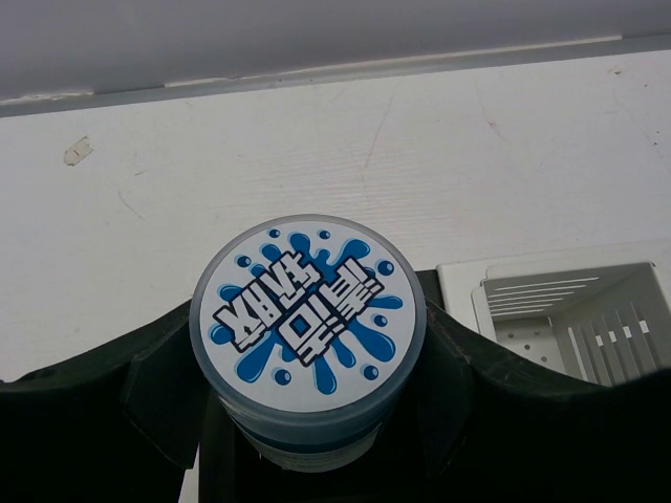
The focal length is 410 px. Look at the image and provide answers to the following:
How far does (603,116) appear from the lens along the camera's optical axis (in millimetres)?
359

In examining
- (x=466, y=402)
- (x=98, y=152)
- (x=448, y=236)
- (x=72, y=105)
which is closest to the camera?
(x=466, y=402)

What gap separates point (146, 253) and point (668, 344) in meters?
0.34

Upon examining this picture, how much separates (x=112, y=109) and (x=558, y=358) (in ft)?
1.43

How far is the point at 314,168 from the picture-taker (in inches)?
14.15

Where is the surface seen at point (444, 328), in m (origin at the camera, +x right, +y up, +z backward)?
(0.030, -0.019, -0.105)

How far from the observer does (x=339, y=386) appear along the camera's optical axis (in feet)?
0.30

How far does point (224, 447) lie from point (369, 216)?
222 mm

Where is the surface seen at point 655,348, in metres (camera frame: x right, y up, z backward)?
(0.145, -0.041, -0.180)

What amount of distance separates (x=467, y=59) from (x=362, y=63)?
0.335ft

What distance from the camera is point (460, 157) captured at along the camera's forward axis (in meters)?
0.35

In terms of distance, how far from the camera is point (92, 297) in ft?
1.08

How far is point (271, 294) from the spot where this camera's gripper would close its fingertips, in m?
0.05

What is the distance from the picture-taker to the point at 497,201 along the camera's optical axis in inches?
13.22

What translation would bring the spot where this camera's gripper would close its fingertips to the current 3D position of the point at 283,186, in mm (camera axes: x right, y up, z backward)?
(-32, 77, -205)

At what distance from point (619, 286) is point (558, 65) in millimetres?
279

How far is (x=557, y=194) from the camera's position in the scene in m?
0.34

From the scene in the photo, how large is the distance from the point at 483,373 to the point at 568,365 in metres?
0.22

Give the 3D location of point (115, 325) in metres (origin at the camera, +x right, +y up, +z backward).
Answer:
(-0.165, -0.054, -0.318)

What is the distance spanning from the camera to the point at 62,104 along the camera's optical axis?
41.9 centimetres

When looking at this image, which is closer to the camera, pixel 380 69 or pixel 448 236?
pixel 448 236

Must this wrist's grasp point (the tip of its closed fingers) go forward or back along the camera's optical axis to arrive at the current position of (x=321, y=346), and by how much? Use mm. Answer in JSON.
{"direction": "back", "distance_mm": 53}

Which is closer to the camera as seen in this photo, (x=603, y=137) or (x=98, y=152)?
(x=603, y=137)

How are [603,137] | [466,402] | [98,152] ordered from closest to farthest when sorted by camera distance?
[466,402] < [603,137] < [98,152]

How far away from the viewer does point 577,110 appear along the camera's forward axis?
364 mm

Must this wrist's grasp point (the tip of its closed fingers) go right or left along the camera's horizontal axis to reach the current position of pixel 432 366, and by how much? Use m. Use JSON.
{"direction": "right", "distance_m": 0.032}

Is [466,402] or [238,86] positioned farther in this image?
[238,86]
